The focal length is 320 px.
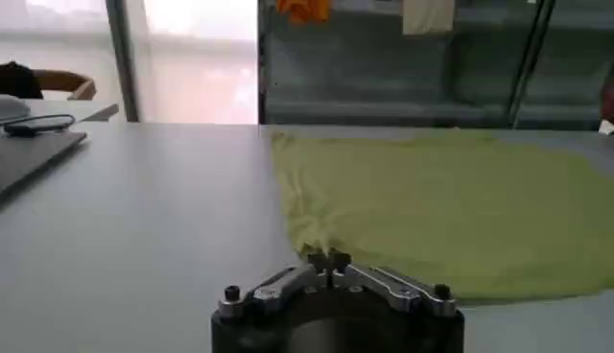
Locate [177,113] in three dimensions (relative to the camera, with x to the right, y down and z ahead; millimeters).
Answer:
(-710, -364, 1722)

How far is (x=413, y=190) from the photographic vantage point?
0.402 meters

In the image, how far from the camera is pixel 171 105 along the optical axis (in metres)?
1.702

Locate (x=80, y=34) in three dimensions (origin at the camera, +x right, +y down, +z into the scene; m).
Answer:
(-1.117, -0.717, 1.538)

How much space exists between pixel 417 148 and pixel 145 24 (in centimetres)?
155.8

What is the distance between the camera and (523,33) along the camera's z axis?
3.709ft

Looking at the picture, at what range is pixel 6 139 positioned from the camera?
1.493ft

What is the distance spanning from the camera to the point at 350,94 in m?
1.386

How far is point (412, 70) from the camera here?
1557 millimetres

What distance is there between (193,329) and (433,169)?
39.8 centimetres

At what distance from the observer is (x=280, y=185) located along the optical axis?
15.49 inches

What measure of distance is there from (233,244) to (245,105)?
1.544 m

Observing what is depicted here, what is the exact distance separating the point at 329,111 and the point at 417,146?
2.196ft

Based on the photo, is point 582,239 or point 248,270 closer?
point 248,270

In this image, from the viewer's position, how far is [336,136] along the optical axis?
1.994 ft

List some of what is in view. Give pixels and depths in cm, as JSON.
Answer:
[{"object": "flat lime-green cotton T-shirt", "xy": [451, 211], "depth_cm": 35.7}]

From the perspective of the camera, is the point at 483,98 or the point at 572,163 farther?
the point at 483,98

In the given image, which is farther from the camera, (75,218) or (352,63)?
(352,63)
